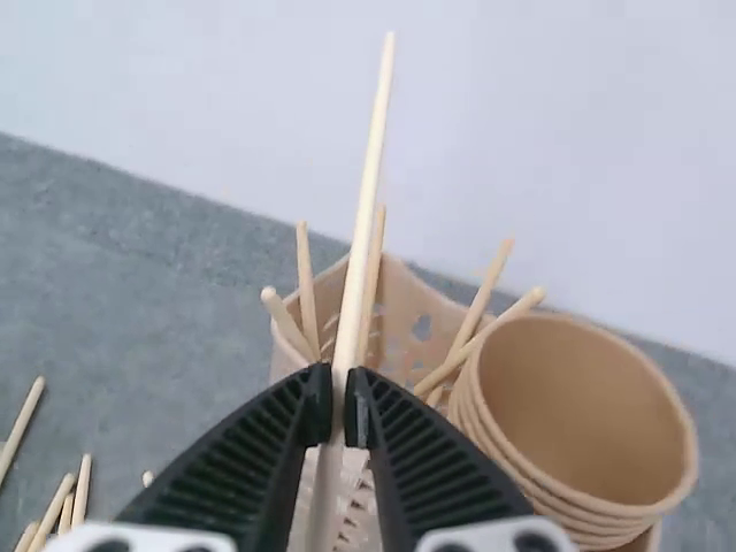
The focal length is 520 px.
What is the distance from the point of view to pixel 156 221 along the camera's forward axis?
1.437 feet

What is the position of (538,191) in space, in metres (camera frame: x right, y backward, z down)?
(0.138, -0.451, -0.074)

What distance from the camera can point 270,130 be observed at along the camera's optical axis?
0.466 meters

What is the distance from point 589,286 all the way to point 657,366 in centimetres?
9.1

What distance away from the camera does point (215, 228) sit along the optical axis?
1.474 ft

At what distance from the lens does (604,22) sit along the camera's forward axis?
1.188 ft

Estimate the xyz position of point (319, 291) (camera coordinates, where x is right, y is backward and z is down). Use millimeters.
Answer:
(-25, -215, 6)

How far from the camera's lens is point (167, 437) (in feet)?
1.012

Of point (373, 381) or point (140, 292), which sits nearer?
point (373, 381)

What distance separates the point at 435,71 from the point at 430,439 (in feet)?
1.194

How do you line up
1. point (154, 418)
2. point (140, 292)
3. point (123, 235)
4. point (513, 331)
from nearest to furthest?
1. point (513, 331)
2. point (154, 418)
3. point (140, 292)
4. point (123, 235)

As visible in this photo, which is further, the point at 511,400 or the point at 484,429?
the point at 511,400

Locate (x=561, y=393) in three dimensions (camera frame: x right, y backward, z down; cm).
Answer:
(7.2, -20.6, 4.6)

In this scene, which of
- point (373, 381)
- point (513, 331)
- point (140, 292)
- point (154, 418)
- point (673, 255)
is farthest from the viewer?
point (673, 255)

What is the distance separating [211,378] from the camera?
0.343 m

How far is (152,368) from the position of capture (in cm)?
33.9

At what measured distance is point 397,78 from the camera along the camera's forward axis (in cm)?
41.5

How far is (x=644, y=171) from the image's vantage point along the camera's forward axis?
1.390 ft

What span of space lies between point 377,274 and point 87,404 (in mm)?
205

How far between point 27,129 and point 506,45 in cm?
46.4

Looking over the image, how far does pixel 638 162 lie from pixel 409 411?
15.50 inches

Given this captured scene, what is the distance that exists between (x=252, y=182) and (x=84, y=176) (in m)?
0.143

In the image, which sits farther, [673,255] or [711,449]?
[673,255]
